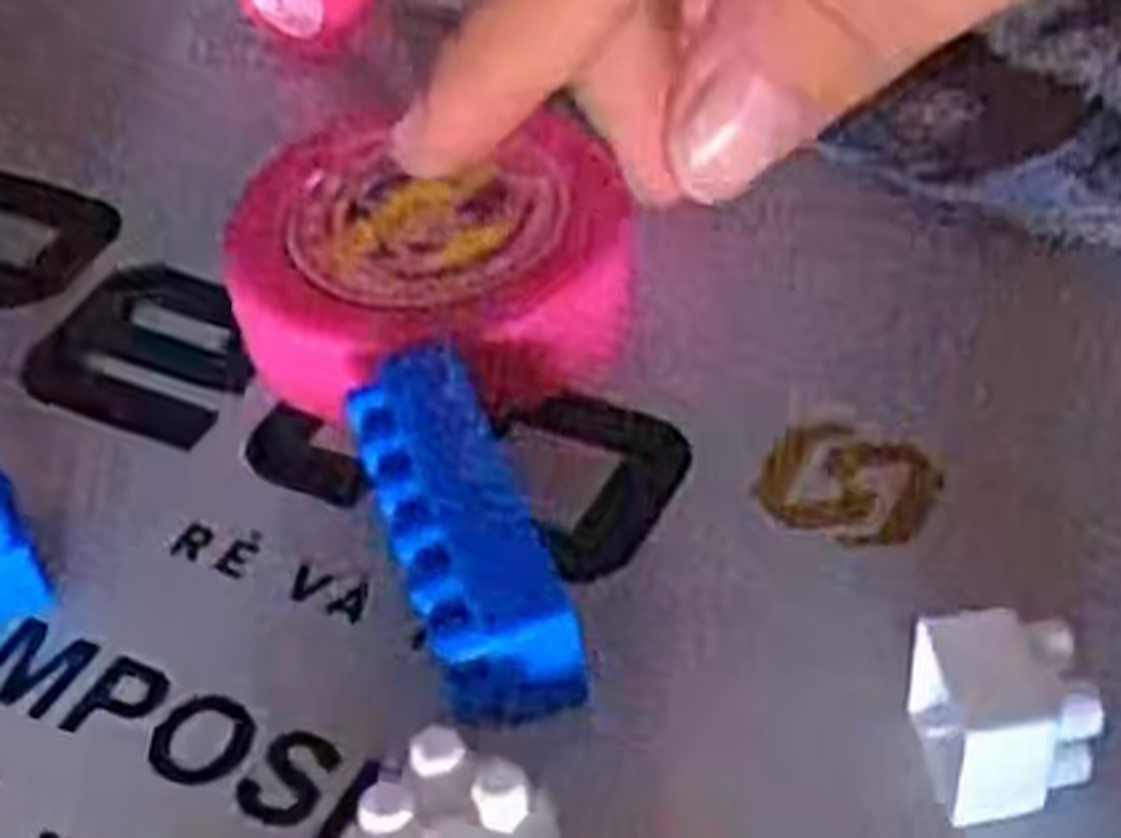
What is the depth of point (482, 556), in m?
0.25
